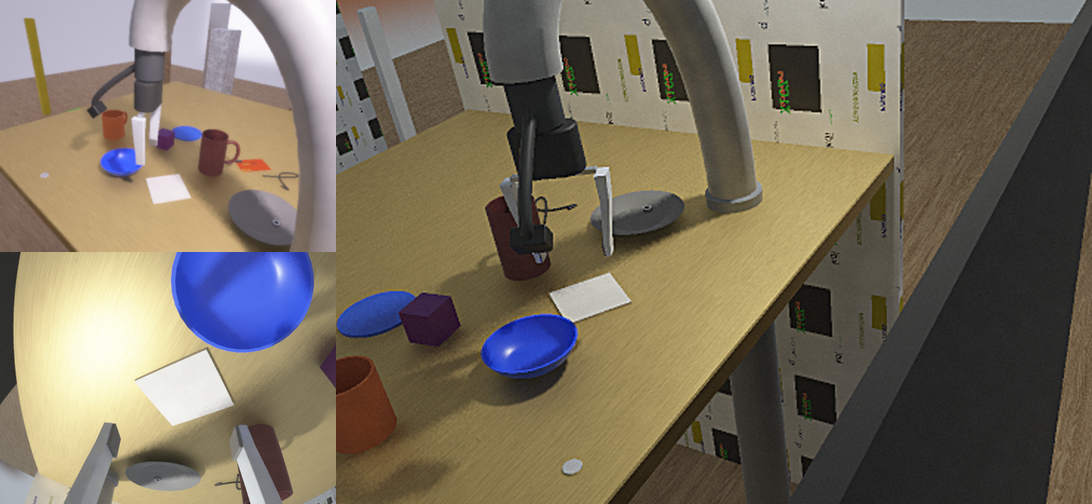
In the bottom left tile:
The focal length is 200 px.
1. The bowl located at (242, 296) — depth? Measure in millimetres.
151 millimetres
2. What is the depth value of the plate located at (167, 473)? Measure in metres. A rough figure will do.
0.36 metres
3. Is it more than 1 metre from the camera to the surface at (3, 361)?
no
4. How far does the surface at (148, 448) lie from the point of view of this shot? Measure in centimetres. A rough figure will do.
31 centimetres
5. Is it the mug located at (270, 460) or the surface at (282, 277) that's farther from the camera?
the mug located at (270, 460)
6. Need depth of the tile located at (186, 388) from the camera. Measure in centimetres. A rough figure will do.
22 centimetres
